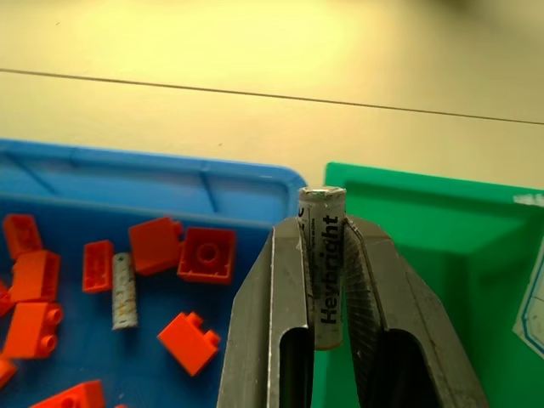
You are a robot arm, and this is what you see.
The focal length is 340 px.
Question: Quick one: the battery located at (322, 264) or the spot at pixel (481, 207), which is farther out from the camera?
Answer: The more distant is the spot at pixel (481, 207).

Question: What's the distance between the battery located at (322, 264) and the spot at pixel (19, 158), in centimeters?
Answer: That's roughly 19.7 centimeters.

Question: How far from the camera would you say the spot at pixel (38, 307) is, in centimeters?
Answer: 20.3 centimeters.

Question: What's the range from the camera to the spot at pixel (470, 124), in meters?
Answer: Somewhere near 0.272 meters.

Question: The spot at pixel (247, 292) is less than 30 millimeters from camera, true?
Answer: No

